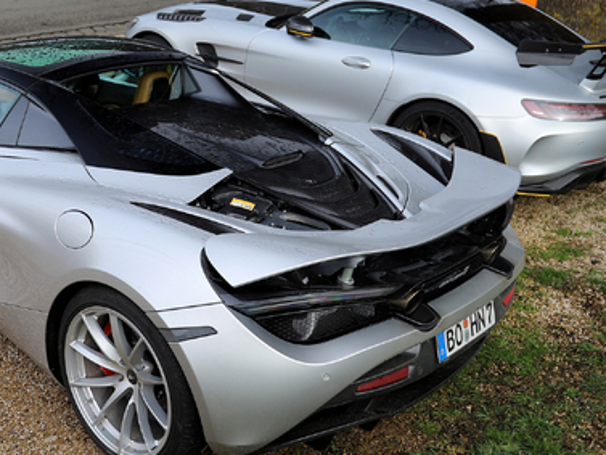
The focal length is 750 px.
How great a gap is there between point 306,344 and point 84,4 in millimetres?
11279

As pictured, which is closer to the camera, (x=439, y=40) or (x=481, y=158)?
(x=481, y=158)

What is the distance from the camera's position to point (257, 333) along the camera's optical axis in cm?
239

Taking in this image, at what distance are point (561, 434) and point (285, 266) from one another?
1608 mm

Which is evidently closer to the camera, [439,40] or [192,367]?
[192,367]

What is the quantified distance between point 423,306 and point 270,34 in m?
4.09

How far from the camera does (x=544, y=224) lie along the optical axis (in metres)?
5.44

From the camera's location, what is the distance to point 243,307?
2.39m

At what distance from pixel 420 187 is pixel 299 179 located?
0.53 metres

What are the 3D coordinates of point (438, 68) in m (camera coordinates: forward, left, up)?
(5.46, -0.95, 1.13)

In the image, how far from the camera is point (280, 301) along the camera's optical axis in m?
2.42

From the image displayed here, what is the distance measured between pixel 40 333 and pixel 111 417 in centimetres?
44

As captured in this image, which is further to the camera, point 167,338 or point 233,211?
point 233,211

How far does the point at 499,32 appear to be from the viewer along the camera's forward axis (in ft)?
18.7

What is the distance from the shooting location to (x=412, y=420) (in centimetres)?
323

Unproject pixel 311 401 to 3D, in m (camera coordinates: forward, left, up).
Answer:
(2.44, -0.02, -0.56)

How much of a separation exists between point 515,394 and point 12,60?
9.11 feet

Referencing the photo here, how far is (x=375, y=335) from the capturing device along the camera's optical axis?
8.37ft

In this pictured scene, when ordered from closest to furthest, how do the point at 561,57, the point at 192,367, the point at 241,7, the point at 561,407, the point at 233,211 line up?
the point at 192,367 < the point at 233,211 < the point at 561,407 < the point at 561,57 < the point at 241,7

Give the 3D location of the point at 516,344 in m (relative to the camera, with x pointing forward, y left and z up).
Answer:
(3.86, -1.06, -0.59)

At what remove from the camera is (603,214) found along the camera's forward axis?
567cm

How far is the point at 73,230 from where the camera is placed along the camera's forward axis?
270 cm

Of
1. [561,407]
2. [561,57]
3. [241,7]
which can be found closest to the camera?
[561,407]
